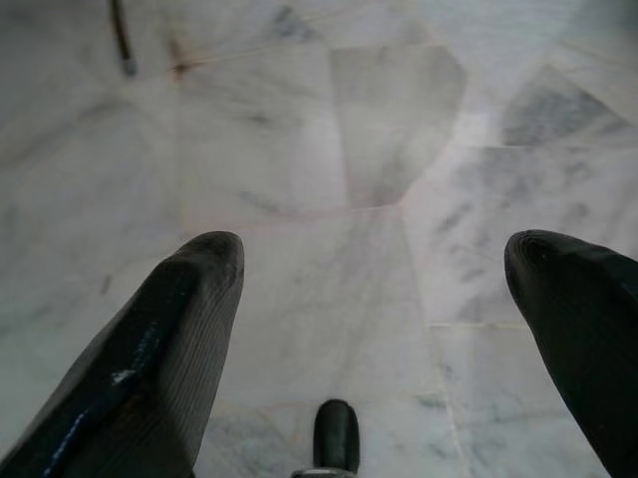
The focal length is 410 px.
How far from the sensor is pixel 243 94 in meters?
0.85

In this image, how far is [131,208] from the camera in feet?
2.73

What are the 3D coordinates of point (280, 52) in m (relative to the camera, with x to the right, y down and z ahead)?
(-0.076, -0.388, 0.863)

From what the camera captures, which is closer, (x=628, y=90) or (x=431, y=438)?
(x=431, y=438)

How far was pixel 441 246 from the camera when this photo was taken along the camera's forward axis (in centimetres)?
70.8

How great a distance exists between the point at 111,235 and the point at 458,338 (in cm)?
69.6

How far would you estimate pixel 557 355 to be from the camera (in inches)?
3.18

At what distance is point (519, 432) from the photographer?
63.1 centimetres

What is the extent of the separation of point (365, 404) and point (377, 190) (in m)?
0.37

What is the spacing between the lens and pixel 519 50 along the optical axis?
82.6 cm

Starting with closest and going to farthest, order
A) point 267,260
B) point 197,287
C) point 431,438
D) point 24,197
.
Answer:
point 197,287 < point 431,438 < point 267,260 < point 24,197

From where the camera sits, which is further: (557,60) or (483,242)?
(557,60)

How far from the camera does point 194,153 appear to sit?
0.83 m

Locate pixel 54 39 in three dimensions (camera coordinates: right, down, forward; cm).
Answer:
(-59.3, -44.1, 92.0)

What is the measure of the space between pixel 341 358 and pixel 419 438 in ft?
0.57

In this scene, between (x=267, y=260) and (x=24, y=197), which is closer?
(x=267, y=260)

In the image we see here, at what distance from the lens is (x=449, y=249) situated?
0.70 metres

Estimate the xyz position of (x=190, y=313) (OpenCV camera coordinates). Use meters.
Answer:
(-0.020, 0.013, 0.065)

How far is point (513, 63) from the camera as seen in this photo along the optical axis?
0.82 m

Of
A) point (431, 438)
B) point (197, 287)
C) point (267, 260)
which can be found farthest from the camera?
point (267, 260)

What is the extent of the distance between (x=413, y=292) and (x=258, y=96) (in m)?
0.51

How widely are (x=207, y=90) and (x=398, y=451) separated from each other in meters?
0.78

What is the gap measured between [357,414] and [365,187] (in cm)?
39.6
